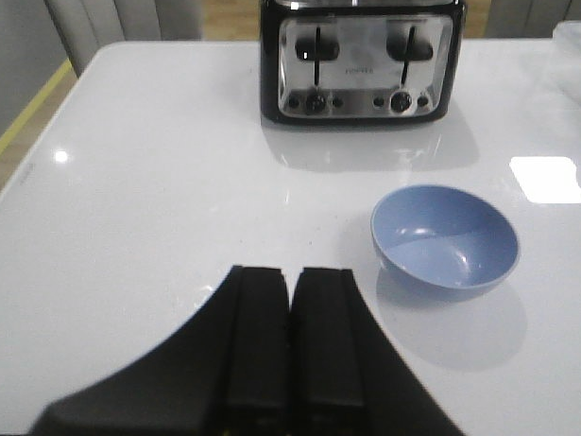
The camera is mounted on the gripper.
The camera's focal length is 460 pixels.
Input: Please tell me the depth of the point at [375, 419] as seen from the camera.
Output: approximately 7.0 centimeters
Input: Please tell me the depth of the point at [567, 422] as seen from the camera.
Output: approximately 36.7 centimeters
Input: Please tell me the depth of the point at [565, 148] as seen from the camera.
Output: approximately 61.3 centimeters
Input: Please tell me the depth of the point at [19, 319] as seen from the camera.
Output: approximately 43.5 centimeters
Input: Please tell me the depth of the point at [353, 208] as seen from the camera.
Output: approximately 53.6 centimeters
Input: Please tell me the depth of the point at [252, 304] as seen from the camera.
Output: approximately 9.9 centimeters
